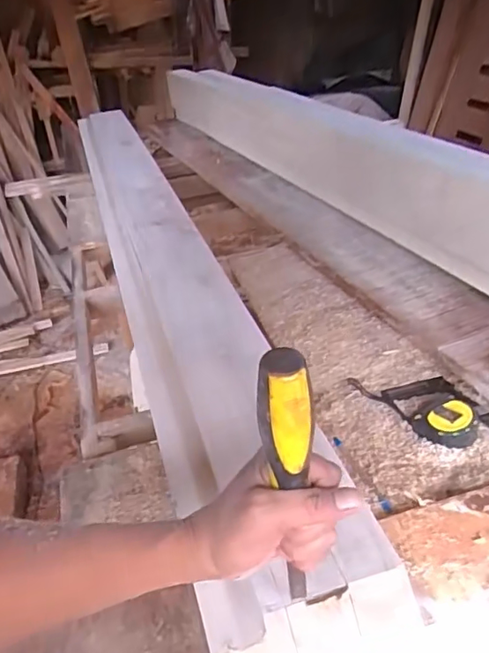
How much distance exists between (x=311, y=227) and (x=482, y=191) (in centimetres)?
46.1

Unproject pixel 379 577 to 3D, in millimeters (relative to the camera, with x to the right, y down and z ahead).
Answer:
(112, 209, 446)

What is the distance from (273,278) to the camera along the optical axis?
113.3 centimetres

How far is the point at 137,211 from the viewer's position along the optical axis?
1244mm

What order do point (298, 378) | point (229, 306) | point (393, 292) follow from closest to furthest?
point (298, 378) < point (229, 306) < point (393, 292)

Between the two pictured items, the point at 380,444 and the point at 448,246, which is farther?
the point at 448,246

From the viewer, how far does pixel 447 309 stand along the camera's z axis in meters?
0.875

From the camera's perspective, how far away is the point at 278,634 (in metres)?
0.429

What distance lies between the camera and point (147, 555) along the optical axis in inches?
13.42

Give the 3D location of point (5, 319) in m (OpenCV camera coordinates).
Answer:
(-1.134, -0.033, 2.624)

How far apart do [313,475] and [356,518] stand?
0.160m

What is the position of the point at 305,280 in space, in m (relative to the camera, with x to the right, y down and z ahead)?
(0.122, -0.091, 1.100)

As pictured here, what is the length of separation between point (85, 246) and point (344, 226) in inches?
24.94

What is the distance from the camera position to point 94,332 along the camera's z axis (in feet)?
8.119

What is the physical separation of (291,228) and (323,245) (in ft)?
0.361

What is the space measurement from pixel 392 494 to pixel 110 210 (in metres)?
0.942

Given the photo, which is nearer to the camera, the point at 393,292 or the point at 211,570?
the point at 211,570

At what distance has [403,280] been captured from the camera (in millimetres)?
960

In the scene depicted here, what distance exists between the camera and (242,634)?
16.66 inches

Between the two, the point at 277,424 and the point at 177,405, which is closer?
the point at 277,424

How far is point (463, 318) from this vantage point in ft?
2.787

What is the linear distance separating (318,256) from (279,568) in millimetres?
736

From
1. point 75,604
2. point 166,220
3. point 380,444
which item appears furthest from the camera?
point 166,220
